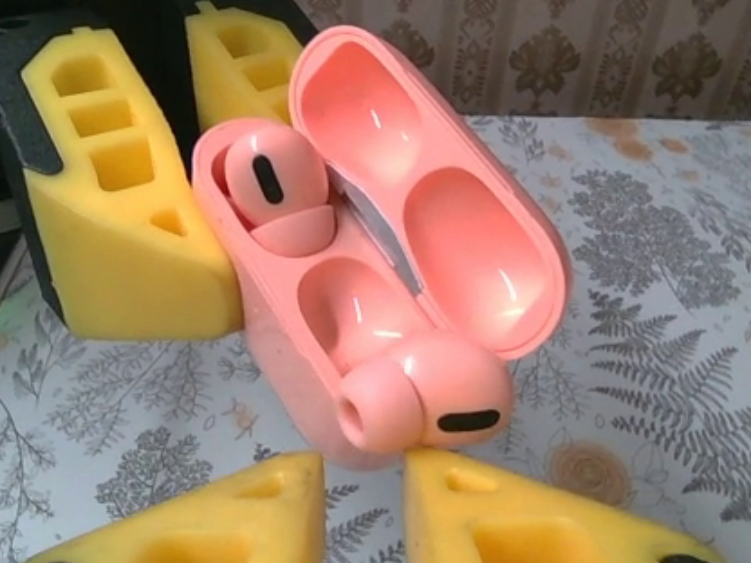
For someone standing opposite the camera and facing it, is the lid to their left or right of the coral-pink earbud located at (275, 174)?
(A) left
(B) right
A
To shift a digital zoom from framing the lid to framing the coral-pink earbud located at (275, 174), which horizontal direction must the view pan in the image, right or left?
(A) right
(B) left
B
